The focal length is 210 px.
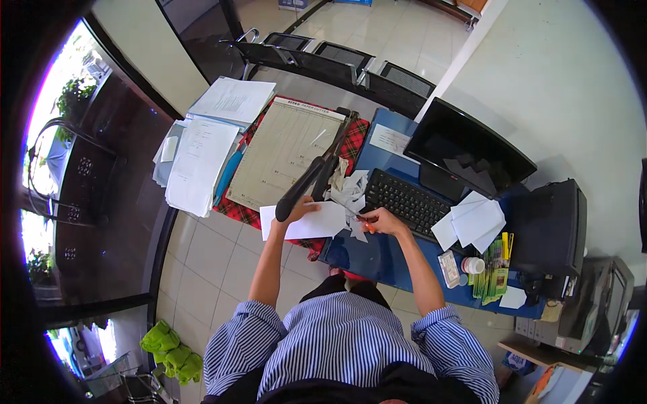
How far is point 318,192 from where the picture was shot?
0.61m

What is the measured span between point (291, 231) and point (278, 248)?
13.0cm

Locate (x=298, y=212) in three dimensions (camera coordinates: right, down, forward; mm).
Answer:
(-106, 21, 526)

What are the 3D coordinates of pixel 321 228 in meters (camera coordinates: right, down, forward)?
(-0.050, 0.065, 0.575)

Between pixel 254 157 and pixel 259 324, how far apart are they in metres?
0.51

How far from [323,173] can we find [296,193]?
34.4 cm

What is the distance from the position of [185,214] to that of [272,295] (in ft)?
4.60

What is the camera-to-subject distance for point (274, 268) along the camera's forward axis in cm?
42.4

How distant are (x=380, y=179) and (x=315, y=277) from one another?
1019 millimetres

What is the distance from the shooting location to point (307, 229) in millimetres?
574

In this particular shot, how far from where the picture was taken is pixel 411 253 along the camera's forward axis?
472 millimetres

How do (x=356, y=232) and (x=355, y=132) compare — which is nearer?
(x=356, y=232)

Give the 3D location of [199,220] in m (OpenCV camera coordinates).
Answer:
(-1.085, 0.124, 1.330)

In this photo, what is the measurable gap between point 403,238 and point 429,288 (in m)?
0.14

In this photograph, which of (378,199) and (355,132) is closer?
(378,199)

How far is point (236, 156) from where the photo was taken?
63.7 cm

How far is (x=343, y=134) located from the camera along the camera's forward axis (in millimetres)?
632

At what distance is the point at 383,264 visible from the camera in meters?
0.81

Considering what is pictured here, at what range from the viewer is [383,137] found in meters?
0.70

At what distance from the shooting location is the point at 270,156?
2.070 feet
